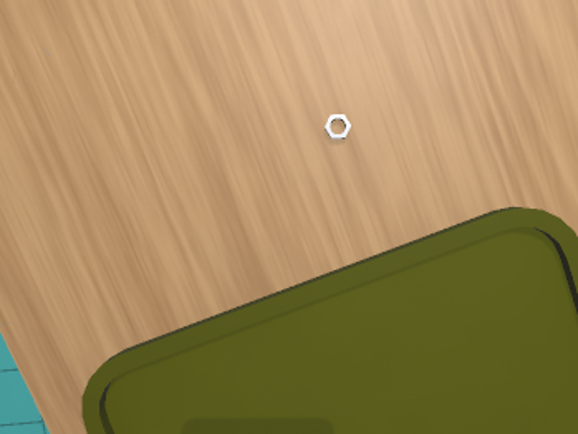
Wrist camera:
depth from camera for the spot at 343,433
I need it in meters.

around 0.243 meters

Find the distance between the spot at 555,413 and the camera. I need it in meters.

around 0.237 meters

How far does the nut @ 343,120 lie from the point of view of this shot, in meters?

around 0.233 meters

I need to know: is the tray @ 366,418 over 0.32 meters from the camera?

no

How far is the spot at 492,108 from where the picture was taken, in meters?

around 0.235 meters

How far into the scene is the spot at 424,383, counting from the camera, in meters?

around 0.239 meters

What is the depth value of the spot at 310,375, in meters?

around 0.242 meters

